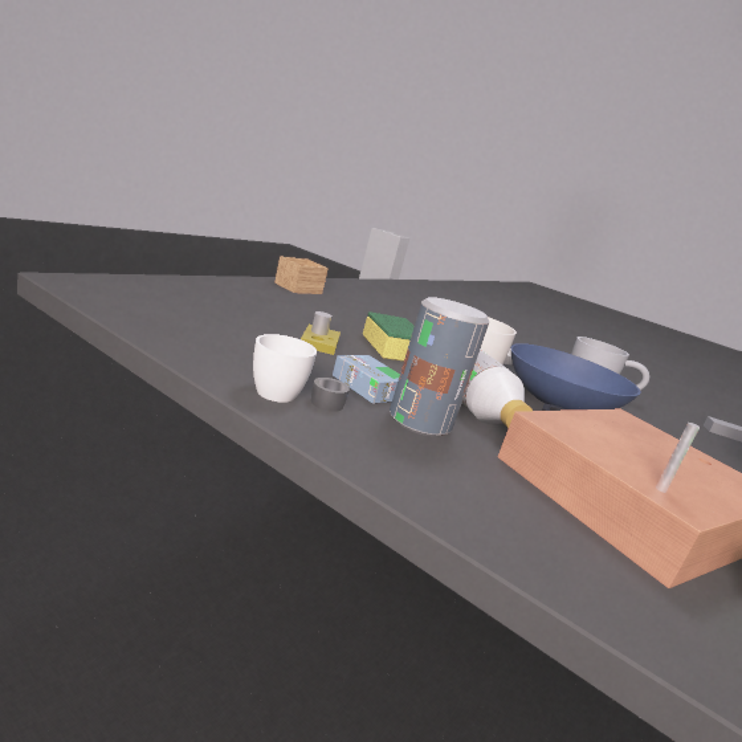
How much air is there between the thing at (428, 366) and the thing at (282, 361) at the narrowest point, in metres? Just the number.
0.08

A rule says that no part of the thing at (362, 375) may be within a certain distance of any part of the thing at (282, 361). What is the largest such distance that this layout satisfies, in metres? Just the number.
0.07

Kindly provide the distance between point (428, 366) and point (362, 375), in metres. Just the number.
0.10

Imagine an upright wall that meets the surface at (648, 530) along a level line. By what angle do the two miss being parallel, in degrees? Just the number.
0

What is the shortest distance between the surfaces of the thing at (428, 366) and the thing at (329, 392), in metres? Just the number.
0.05

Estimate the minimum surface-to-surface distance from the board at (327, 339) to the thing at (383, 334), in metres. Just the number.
0.05

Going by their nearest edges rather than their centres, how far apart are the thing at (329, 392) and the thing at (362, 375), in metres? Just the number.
0.03

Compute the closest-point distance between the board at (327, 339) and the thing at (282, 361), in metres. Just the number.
0.13

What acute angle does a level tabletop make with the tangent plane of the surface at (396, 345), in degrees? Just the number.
89

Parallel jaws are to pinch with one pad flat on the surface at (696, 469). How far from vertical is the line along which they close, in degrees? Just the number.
0

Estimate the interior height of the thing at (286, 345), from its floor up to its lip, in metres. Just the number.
0.05

